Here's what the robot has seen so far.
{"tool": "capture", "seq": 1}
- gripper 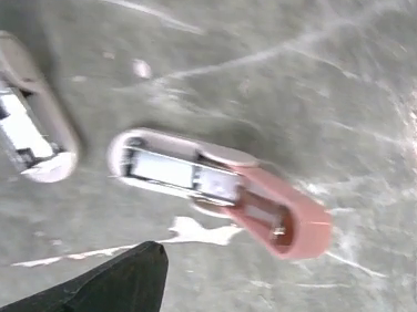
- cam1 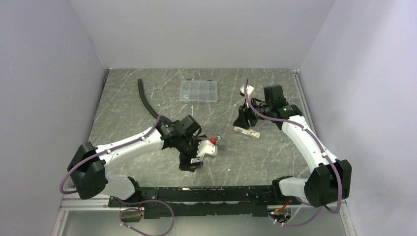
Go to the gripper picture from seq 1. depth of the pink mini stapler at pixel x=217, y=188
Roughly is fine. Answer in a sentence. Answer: The depth at the pink mini stapler at pixel x=217, y=188 is 221 millimetres.
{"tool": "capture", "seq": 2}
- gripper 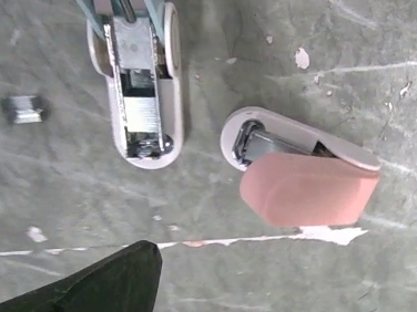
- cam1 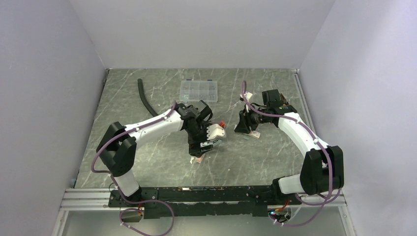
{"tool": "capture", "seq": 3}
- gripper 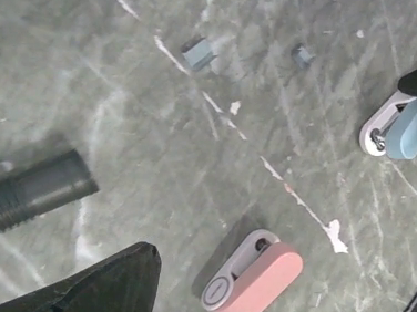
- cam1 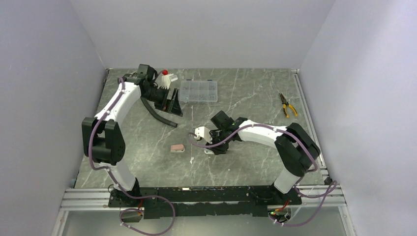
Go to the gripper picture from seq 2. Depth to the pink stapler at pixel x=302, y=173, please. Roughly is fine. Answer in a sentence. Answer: As far as I can tell, the pink stapler at pixel x=302, y=173 is 162 millimetres from the camera.
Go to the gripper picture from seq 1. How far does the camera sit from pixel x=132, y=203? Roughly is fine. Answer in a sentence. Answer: As far as I can tell, pixel x=132, y=203 is 247 millimetres from the camera.
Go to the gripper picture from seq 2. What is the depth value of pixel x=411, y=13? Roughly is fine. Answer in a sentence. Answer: From the lens, pixel x=411, y=13 is about 187 millimetres away.
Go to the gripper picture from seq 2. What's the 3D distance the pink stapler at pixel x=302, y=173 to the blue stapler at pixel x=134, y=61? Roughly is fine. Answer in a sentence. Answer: A straight line from the pink stapler at pixel x=302, y=173 to the blue stapler at pixel x=134, y=61 would be 72 millimetres long.
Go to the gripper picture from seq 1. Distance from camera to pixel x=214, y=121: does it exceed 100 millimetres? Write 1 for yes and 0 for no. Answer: 1
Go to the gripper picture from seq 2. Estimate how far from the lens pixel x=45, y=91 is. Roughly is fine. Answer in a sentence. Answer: Seen from the camera, pixel x=45, y=91 lies at a depth of 210 millimetres.
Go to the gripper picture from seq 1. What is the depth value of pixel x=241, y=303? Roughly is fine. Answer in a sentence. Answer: In camera coordinates, pixel x=241, y=303 has a depth of 252 millimetres.
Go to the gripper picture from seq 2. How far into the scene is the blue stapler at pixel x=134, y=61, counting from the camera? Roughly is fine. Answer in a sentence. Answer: The z-distance from the camera to the blue stapler at pixel x=134, y=61 is 182 millimetres.
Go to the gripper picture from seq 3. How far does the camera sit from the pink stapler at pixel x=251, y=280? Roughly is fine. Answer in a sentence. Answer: From where the picture was taken, the pink stapler at pixel x=251, y=280 is about 295 millimetres away.
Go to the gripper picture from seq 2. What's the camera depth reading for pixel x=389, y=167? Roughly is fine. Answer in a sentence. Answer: Measured from the camera, pixel x=389, y=167 is 211 millimetres away.
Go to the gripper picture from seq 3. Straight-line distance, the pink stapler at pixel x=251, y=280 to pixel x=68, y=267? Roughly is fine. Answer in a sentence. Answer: The real-world distance between the pink stapler at pixel x=251, y=280 and pixel x=68, y=267 is approximately 104 millimetres.
